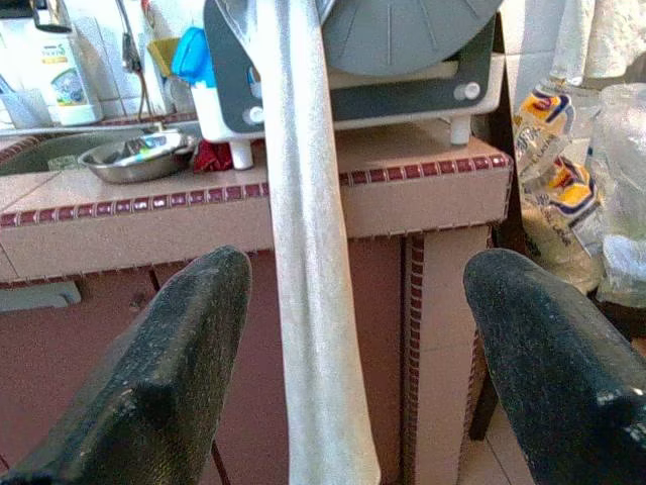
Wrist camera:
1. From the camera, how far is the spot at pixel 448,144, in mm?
approx. 499 millimetres
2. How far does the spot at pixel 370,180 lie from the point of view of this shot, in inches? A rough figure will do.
approx. 17 inches
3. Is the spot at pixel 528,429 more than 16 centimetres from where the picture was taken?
no
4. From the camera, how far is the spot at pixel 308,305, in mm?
approx. 451 millimetres
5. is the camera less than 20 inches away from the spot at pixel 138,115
no
